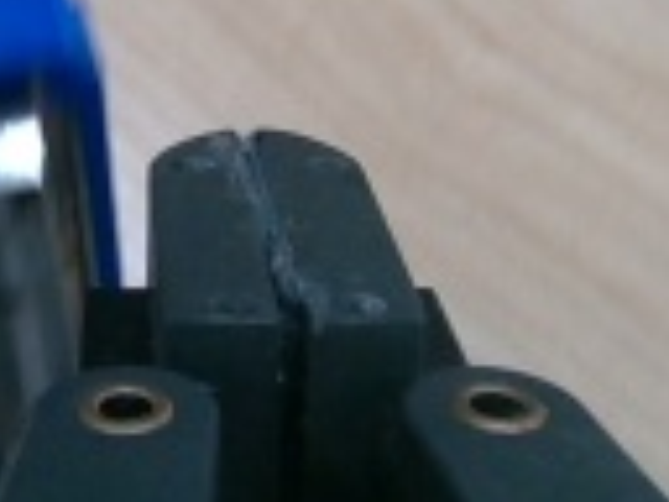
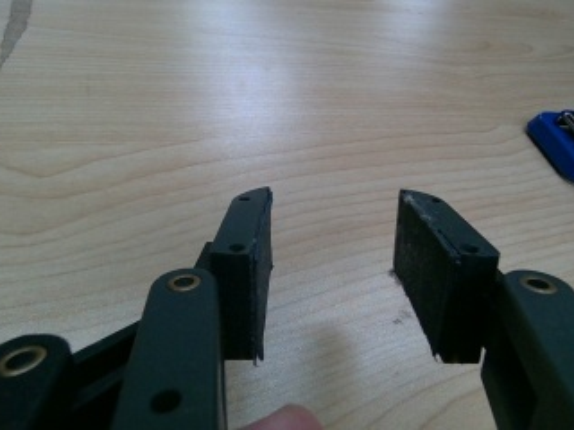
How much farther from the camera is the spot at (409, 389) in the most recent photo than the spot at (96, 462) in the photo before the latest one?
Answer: 0.048 m
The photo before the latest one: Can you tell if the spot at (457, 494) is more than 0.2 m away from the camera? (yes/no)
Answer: No
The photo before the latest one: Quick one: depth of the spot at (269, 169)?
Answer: 0.097 m
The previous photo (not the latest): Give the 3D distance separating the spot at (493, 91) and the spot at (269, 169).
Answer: 0.185 m
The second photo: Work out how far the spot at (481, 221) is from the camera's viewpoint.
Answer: 0.164 m
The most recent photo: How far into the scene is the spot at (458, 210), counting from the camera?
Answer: 0.166 m
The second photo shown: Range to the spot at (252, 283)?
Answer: 0.076 m
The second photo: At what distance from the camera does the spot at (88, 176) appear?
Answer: 0.141 m
